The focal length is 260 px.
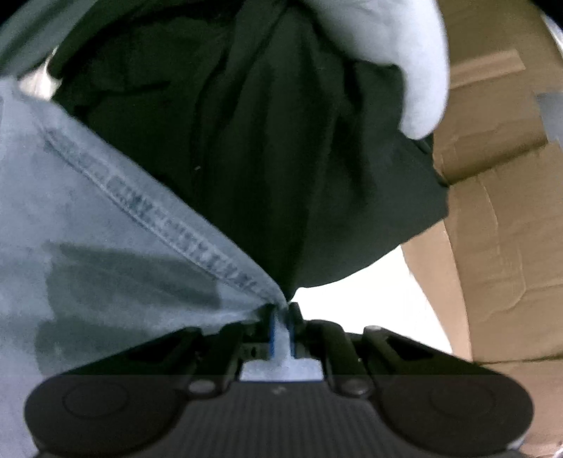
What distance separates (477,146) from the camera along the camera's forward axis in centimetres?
29.4

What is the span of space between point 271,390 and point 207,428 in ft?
0.066

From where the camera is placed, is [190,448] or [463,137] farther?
[463,137]

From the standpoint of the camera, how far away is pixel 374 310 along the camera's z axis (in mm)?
196

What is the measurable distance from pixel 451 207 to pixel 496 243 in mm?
108

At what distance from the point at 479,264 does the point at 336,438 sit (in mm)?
488

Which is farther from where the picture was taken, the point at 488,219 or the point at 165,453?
the point at 488,219

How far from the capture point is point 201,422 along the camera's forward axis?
4.6 cm

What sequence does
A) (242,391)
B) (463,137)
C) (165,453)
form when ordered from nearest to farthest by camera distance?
1. (165,453)
2. (242,391)
3. (463,137)

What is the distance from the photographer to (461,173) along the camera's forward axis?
0.340 meters

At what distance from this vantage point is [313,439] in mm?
42

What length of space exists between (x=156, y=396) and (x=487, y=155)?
45.4 centimetres

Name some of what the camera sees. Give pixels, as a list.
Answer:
- jeans [105,247]

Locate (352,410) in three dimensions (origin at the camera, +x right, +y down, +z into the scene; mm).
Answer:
(17, 39, 51)

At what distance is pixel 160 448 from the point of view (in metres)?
0.036

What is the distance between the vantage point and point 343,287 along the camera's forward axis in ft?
0.606

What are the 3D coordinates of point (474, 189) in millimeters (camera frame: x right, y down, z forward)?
(316, -89, 333)

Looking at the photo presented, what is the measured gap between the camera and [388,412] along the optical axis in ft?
0.158
